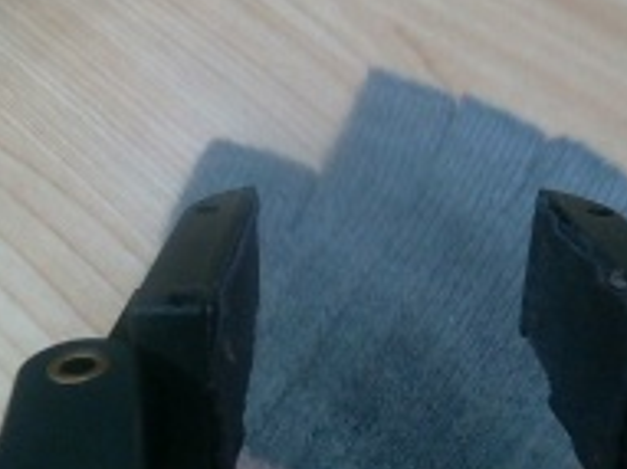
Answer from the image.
Behind pixel (507, 323), at a greater camera distance, sits pixel (70, 34), by 0.046 m.
The camera depth at pixel (60, 21) is 0.204 m.
The estimated depth of pixel (283, 126) from the camera is 0.186 m.
The camera sees pixel (592, 93) at a depth of 0.193 m.
A straight line from pixel (375, 83) to pixel (592, 93) would be 0.059 m long.
From where the picture was taken, pixel (434, 44) is about 0.200 m away.
